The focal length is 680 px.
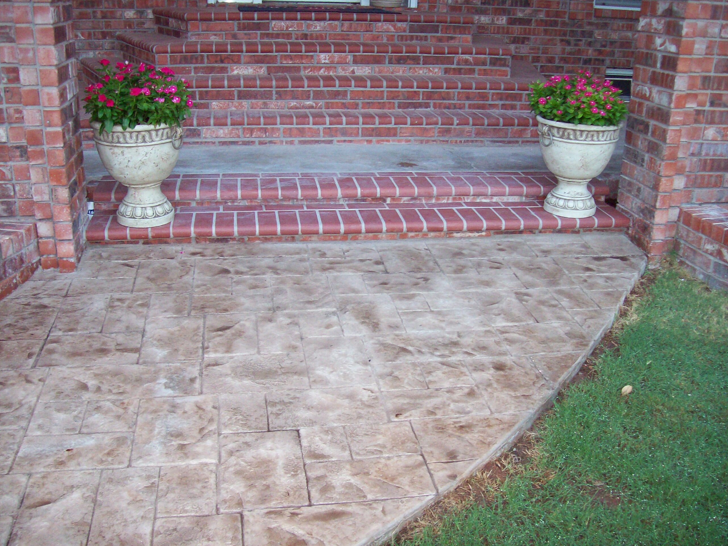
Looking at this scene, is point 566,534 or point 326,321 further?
point 326,321

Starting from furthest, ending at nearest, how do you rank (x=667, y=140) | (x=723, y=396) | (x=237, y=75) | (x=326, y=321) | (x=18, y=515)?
(x=237, y=75) → (x=667, y=140) → (x=326, y=321) → (x=723, y=396) → (x=18, y=515)

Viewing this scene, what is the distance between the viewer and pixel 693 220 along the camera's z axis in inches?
152

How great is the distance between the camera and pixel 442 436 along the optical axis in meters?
2.45

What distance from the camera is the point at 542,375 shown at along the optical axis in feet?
9.30

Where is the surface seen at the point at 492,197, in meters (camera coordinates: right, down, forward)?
(0.87, -0.51, 4.57)

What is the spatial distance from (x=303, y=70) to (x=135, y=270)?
2.84 meters

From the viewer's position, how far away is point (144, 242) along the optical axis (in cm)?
397

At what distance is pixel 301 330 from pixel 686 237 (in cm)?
236

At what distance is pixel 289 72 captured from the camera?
5769 mm

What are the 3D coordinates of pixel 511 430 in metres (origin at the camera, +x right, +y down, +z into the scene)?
(0.54, 0.58, 2.49)

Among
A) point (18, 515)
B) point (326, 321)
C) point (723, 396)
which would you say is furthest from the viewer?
point (326, 321)

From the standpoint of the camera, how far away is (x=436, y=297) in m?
3.47

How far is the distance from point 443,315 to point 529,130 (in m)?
2.92

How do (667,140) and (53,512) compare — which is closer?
(53,512)

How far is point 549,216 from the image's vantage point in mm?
4367

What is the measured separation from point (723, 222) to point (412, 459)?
2.49 metres

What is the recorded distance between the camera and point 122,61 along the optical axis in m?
6.72

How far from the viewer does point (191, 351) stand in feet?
9.62

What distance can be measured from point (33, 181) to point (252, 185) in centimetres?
134

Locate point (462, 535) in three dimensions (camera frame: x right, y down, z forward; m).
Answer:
(0.30, 0.80, 2.05)

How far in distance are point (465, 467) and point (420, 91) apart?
4.10m

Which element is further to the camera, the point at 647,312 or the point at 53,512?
the point at 647,312
